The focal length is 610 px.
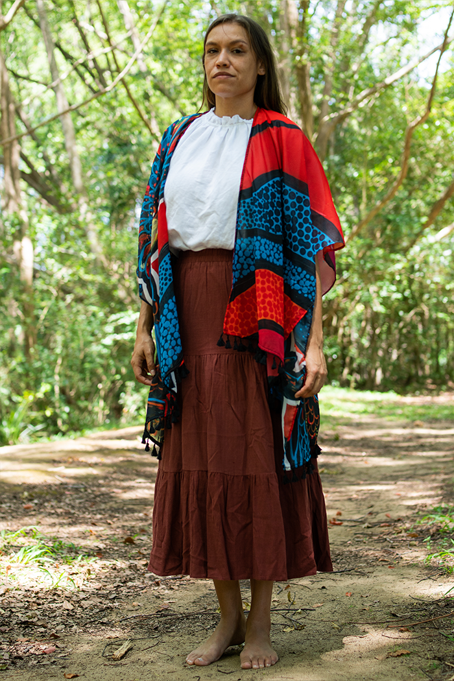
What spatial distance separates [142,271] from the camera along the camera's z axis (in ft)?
7.00

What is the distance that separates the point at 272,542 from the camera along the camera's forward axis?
72.2 inches

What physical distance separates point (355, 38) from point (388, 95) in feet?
5.82

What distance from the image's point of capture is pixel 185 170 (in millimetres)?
2008

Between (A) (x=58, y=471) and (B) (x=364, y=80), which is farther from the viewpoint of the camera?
(B) (x=364, y=80)

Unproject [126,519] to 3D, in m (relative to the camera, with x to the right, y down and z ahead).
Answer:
(-0.67, 1.20, 4.05)

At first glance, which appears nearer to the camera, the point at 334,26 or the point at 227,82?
the point at 227,82

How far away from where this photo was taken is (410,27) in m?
9.41

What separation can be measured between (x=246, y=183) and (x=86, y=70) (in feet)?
44.2

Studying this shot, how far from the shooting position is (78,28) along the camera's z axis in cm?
1255

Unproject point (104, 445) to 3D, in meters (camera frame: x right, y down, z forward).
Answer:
(-1.30, 1.11, 6.44)

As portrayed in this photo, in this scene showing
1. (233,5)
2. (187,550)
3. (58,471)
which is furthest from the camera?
(233,5)

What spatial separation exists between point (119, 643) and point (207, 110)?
1.98 metres

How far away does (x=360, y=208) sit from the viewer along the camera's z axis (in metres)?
12.3

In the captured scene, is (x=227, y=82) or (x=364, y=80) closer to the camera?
(x=227, y=82)

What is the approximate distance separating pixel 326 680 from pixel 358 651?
0.27 meters

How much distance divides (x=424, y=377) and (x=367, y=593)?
41.5ft

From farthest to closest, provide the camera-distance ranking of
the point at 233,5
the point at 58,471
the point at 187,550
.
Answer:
1. the point at 233,5
2. the point at 58,471
3. the point at 187,550

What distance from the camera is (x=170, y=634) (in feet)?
7.40

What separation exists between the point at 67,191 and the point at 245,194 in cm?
1268

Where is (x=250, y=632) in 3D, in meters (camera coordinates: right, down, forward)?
(0.07, 0.95, 1.98)

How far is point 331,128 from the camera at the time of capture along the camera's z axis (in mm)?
9281

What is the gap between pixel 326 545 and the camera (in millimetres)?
2066
